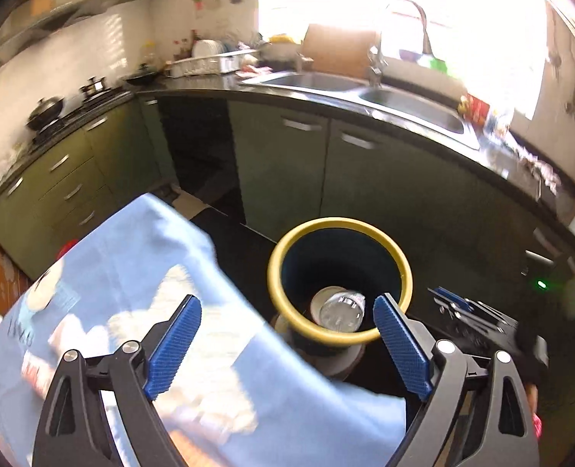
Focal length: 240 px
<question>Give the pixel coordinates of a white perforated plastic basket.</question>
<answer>Not in view.</answer>
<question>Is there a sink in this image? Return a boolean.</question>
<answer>True</answer>
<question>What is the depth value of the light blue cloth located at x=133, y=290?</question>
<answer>Approx. 0.272 m.</answer>
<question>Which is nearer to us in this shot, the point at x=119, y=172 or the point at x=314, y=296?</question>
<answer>The point at x=314, y=296.</answer>
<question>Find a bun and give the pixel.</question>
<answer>Not in view.</answer>
